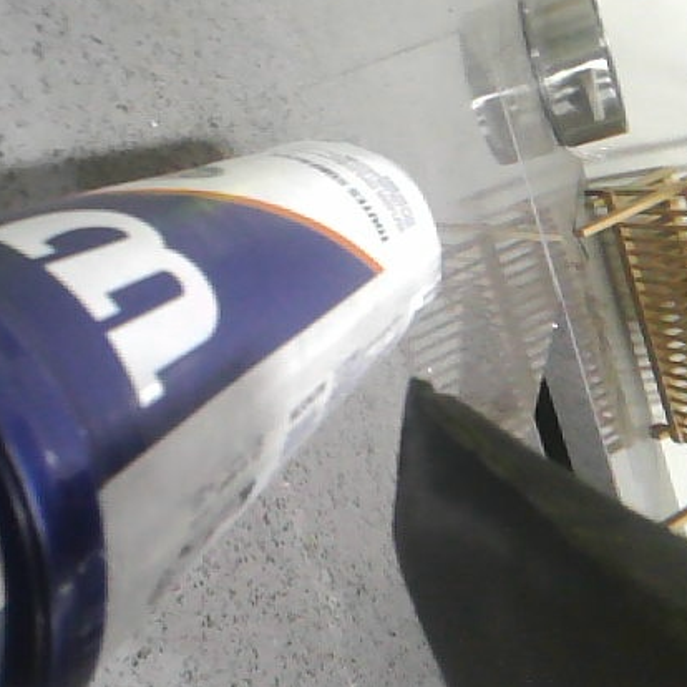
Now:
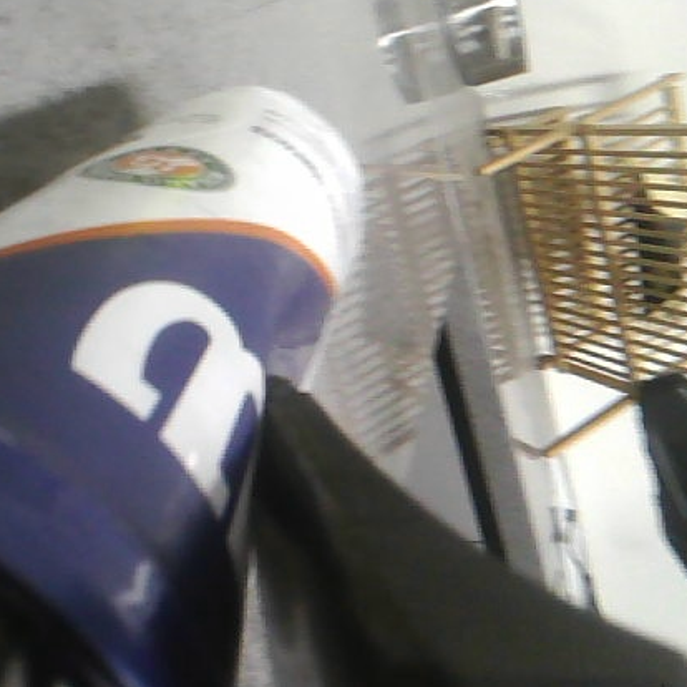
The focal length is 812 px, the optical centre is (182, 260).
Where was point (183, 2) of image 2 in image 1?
[277, 82]
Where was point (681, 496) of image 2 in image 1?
out of view
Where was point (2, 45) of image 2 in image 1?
[122, 129]
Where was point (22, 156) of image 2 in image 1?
hidden
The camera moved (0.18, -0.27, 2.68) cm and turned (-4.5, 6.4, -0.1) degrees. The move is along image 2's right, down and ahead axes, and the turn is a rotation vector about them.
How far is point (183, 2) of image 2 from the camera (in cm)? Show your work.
In image 1: (277, 82)
Lens distortion: small
Without the rotation = (277, 82) rotated by (4.5, -6.4, 0.1) degrees = (187, 15)
Parallax in y = 15 - 2 = 13 px
Pixels from centre = 15 - 260 = -245 px
Depth = (focal length · move down - pixels from centre · move ahead) / parallax = (812 · (-0.27) - (-245) · 2.68) / 13 = (-219.24 - (-656.6)) / 13 = 437.36 / 13 = 33.6 cm
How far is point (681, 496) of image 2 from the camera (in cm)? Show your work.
In image 1: out of view, so can't triangulate
Depth by eye ≈ 38.1 cm
